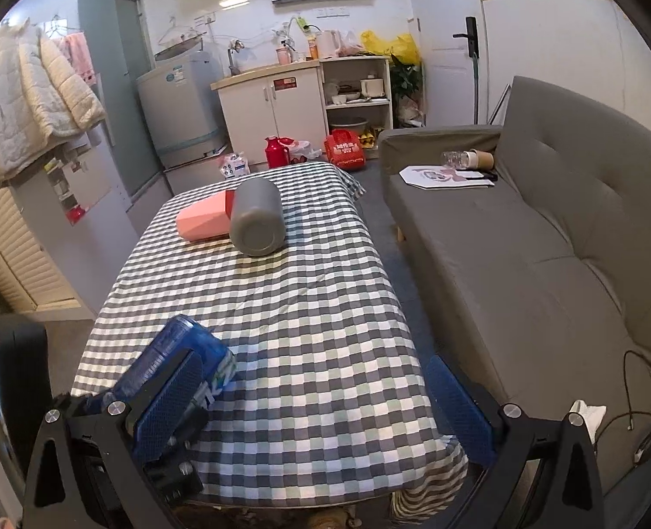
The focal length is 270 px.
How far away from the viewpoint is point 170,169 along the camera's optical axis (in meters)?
1.724

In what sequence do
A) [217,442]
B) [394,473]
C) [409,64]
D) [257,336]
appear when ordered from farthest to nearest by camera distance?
[409,64], [257,336], [217,442], [394,473]

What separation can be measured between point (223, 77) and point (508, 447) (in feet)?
7.902

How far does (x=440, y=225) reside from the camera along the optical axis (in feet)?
2.255

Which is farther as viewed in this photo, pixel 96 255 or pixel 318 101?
pixel 318 101

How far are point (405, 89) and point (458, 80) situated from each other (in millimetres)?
546

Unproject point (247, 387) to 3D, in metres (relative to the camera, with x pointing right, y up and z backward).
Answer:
(-0.066, -0.104, -0.205)

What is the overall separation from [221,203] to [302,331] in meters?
0.217

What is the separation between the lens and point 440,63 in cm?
131.1

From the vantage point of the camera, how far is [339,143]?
1681mm

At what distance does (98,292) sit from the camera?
3.301 ft

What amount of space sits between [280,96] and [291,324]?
181.1cm

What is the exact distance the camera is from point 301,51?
158.8 centimetres

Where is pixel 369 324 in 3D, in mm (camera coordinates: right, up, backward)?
(40, -54, -235)

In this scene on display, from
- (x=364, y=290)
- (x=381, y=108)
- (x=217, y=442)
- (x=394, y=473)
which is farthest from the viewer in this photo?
(x=381, y=108)

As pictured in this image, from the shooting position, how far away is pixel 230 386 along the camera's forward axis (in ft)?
0.675

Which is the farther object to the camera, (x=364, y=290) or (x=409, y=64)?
(x=409, y=64)

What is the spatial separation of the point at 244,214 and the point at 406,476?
0.303 meters

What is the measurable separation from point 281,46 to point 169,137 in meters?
1.048

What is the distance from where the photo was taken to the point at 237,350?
23.4 cm

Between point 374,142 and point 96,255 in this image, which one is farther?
point 374,142

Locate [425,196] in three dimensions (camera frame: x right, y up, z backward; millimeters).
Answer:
(326, 221, -812)

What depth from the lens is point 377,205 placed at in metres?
1.371
